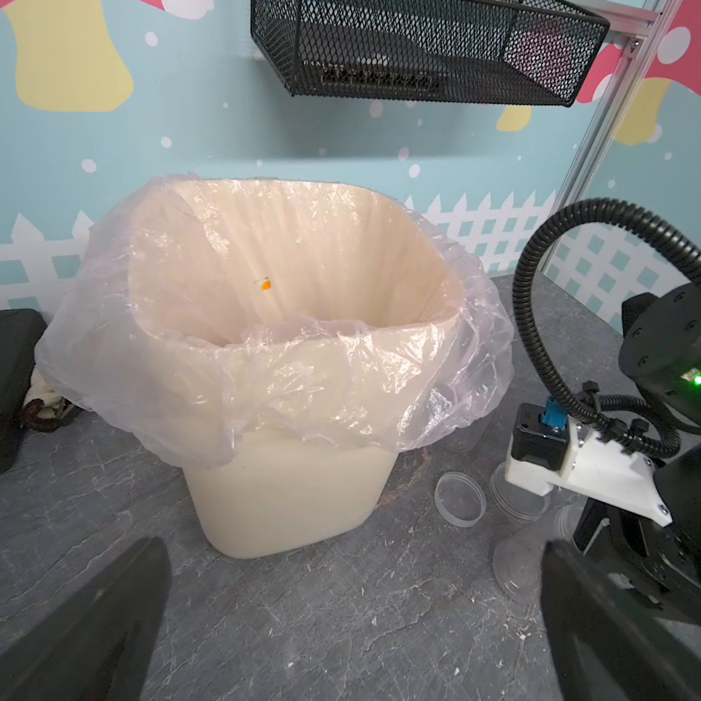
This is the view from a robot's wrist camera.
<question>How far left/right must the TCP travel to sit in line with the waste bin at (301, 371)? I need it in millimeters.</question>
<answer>Left 24 millimeters</answer>
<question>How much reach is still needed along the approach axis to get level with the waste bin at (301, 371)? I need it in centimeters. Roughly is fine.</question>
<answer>Approx. 10 centimeters</answer>
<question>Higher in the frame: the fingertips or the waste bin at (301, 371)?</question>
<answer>The waste bin at (301, 371)</answer>
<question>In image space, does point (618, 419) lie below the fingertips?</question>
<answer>No</answer>
